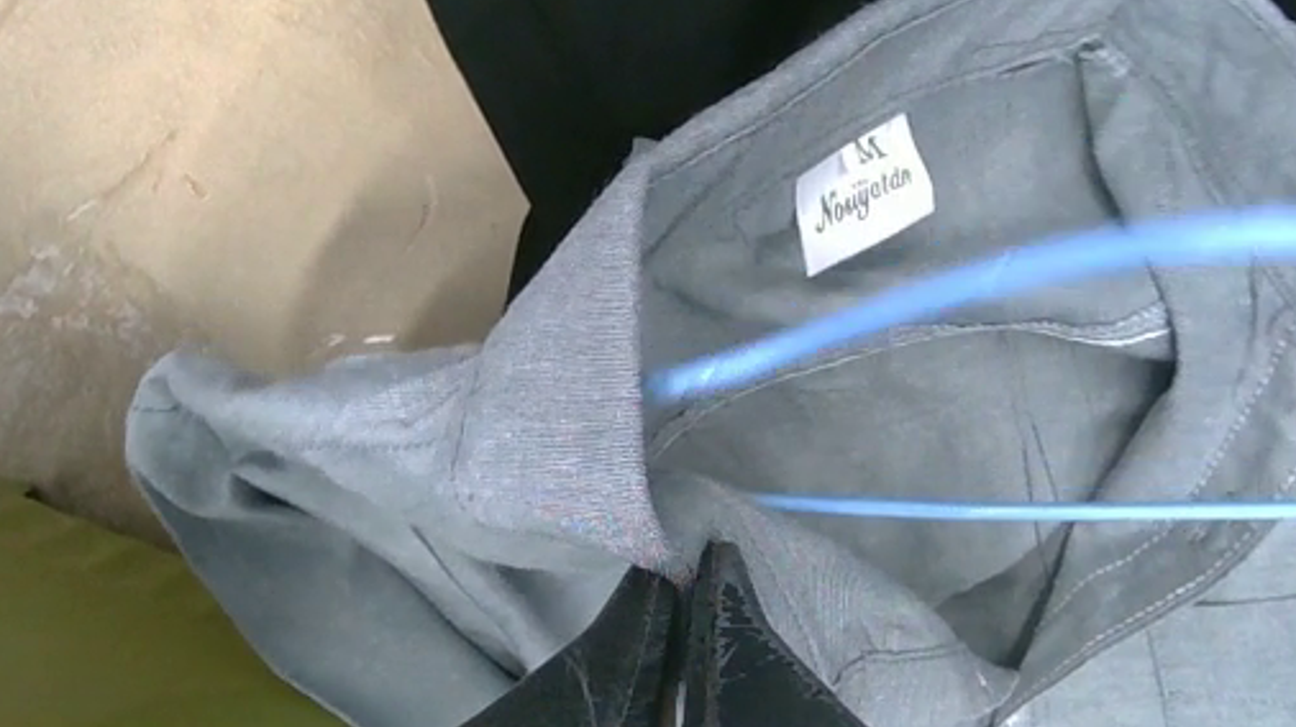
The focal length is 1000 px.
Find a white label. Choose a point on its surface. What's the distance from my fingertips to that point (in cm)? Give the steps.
Where the fingertips would meet: at (692, 565), depth ≈ 14.8 cm
White label: at (869, 190), depth ≈ 20.3 cm
Forward = object depth − fingertip depth = 20.3 − 14.8 = 5.5 cm
Right of the fingertips ≈ 3.3 cm
Down from the fingertips ≈ -6.7 cm
Distance = √(forward² + right² + down²) = √(5.5² + 3.3² + (-6.7)²) = 9.3 cm
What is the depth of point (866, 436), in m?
0.296
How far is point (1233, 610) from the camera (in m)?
0.299
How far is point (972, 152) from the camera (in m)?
0.246
